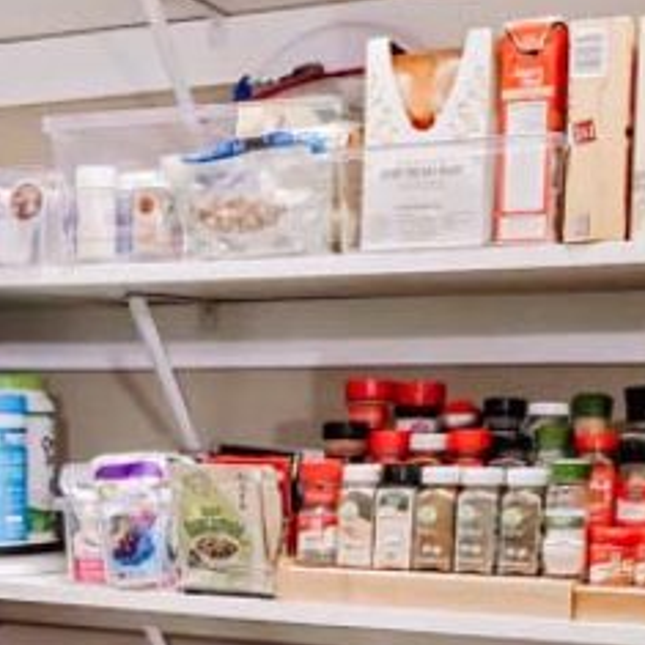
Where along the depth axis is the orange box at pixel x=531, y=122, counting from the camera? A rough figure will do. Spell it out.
two hundred forty-six centimetres
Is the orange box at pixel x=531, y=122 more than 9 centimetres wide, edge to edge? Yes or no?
no
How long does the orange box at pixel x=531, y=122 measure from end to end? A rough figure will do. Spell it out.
twenty-two centimetres
